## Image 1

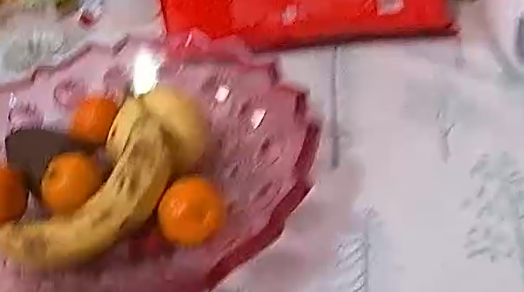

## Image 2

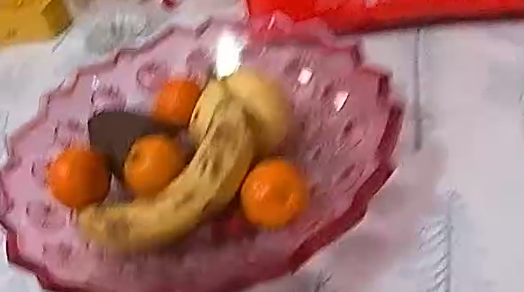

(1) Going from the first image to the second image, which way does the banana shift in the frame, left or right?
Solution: right
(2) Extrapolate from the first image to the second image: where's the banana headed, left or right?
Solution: right
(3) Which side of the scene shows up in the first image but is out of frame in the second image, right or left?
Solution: right
